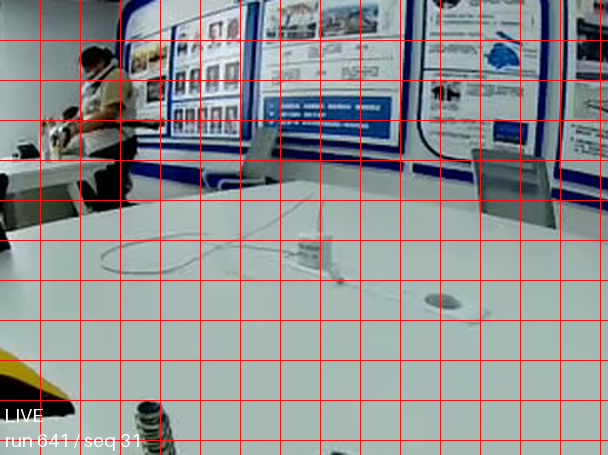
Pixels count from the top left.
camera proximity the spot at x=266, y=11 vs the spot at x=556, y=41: The spot at x=556, y=41
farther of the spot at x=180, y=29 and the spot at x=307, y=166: The spot at x=180, y=29
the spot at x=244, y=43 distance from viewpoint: 298 cm
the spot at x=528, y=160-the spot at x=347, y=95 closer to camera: The spot at x=528, y=160
